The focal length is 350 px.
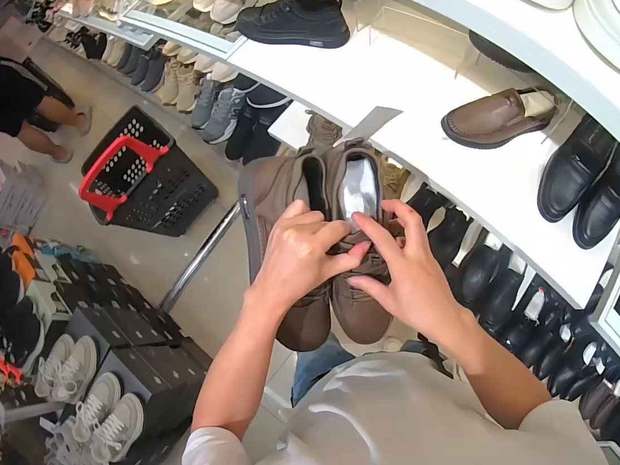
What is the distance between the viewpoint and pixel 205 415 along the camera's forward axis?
37.3 centimetres

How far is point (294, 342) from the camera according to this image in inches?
17.91

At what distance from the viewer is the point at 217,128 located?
1278 mm

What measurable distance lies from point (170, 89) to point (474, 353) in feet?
4.91

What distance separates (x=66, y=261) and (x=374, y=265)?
1395 mm

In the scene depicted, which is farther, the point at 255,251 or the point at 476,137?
the point at 476,137

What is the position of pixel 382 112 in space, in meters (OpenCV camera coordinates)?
(0.072, -0.121, 0.328)

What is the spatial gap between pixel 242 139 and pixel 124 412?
1.00 m

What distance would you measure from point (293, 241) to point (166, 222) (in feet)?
3.83

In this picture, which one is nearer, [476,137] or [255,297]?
[255,297]

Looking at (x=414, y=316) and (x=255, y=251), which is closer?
(x=414, y=316)

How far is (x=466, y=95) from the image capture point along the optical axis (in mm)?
637

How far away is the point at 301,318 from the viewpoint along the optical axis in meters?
0.45

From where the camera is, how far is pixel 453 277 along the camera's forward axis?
893 mm

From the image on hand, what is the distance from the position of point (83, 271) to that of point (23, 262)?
334 millimetres

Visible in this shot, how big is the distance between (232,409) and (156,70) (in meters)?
1.53

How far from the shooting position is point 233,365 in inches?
14.80

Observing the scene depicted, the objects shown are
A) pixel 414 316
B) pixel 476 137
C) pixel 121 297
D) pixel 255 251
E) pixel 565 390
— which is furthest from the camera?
pixel 121 297

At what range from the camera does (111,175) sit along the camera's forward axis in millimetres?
1321

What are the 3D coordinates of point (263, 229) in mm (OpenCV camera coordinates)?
(-59, -4, 438)

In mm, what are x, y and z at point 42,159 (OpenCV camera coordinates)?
(-1769, -543, 1770)

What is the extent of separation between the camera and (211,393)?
377 millimetres

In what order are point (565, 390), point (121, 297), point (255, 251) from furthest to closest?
point (121, 297) → point (565, 390) → point (255, 251)
